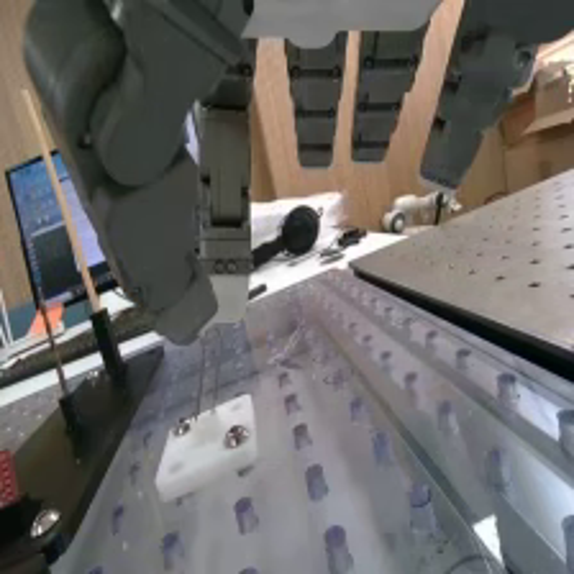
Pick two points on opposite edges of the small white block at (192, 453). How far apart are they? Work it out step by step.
Actual size ~ 4.0 cm
Edge pixels: (159, 467), (254, 428)
Size in the image = sqrt((254 - 159)**2 + (467 - 428)**2) = 103 px
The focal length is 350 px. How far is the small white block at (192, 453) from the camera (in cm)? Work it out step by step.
Depth = focal length * actual size / size in the image = 350 * 4.0 / 103 = 13.6 cm
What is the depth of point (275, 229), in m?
1.08
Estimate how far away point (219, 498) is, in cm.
12.3
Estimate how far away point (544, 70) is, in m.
2.83
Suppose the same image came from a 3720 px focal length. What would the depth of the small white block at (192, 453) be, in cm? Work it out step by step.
Depth = focal length * actual size / size in the image = 3720 * 4.0 / 103 = 144.5 cm
